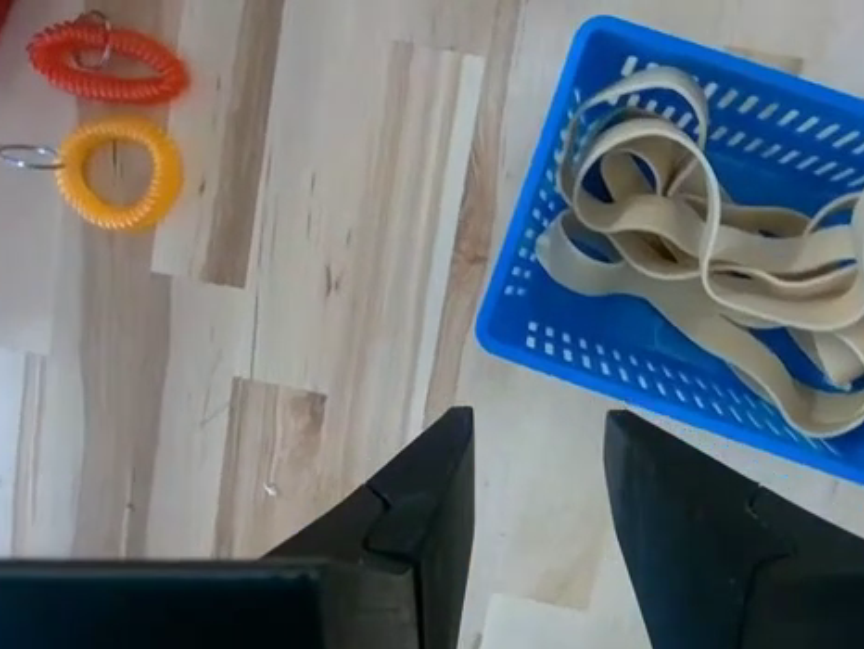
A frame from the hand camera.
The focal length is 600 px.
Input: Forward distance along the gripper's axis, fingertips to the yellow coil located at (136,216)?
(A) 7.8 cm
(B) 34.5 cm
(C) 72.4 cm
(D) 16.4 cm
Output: D
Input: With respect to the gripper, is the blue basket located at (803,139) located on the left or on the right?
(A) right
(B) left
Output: A
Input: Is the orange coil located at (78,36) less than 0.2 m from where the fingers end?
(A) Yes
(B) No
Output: B
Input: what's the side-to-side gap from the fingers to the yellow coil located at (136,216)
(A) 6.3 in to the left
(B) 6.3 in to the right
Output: A
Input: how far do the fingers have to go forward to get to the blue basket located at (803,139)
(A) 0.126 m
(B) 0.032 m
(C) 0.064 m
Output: A
